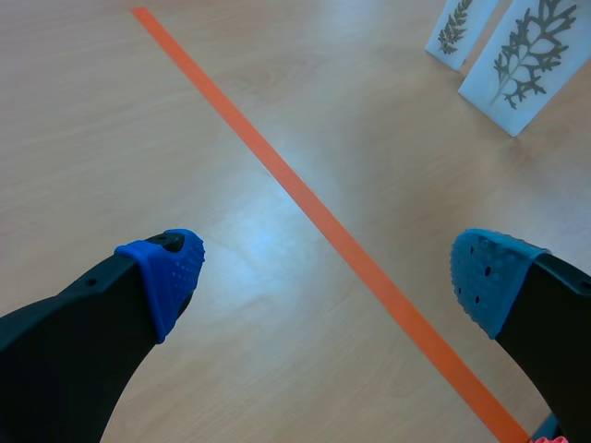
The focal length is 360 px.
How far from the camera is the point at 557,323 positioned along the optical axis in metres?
0.078

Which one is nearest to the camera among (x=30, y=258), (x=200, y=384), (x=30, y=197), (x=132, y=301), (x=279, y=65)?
(x=132, y=301)

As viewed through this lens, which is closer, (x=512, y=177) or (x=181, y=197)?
(x=181, y=197)

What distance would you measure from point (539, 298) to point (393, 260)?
0.713 feet

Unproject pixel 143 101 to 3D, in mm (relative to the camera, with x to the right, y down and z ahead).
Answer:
(-154, -127, 359)

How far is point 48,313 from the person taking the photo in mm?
64

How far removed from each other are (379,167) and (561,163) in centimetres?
21.1

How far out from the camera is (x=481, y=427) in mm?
238

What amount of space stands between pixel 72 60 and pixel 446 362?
17.95 inches

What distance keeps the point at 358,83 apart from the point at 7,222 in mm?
362

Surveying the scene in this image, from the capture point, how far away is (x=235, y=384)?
0.236 meters

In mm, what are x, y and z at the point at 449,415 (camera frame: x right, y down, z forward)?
(101, 125, 240)

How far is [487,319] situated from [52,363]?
0.103 meters

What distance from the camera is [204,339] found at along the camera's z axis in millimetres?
249

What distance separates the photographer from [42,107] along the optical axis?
340 millimetres

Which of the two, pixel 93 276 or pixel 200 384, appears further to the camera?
pixel 200 384

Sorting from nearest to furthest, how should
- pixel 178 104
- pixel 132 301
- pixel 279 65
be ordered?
pixel 132 301
pixel 178 104
pixel 279 65

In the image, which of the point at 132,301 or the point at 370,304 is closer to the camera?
the point at 132,301

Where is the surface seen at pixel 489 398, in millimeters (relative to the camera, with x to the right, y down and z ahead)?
(133, 117, 249)

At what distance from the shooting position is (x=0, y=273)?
0.840ft

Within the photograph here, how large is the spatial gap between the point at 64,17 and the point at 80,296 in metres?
0.484

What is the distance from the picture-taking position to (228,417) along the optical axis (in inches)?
8.89

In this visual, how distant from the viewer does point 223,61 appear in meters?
0.406
